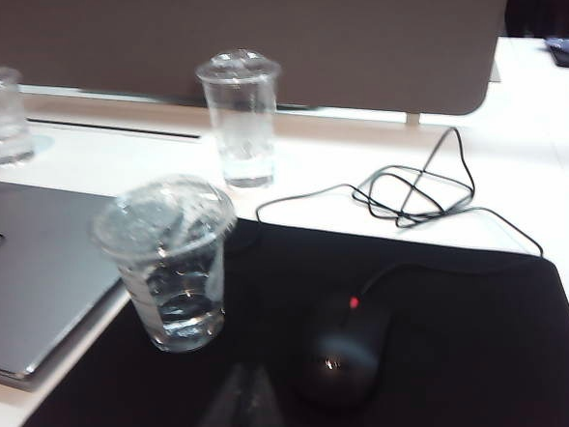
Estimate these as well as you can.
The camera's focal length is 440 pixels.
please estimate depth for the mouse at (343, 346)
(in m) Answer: 0.298
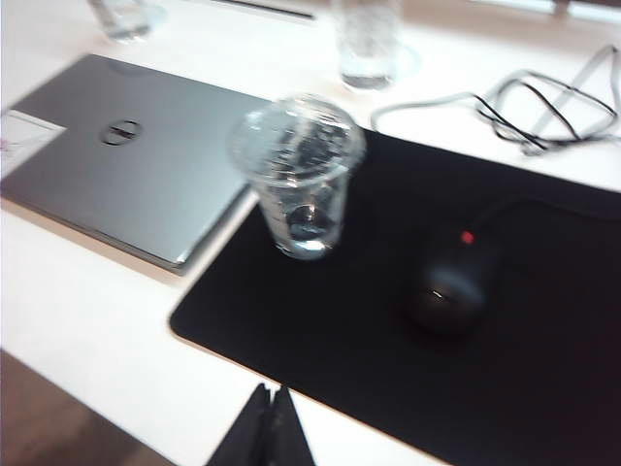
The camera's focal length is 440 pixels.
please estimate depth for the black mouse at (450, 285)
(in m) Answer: 0.323
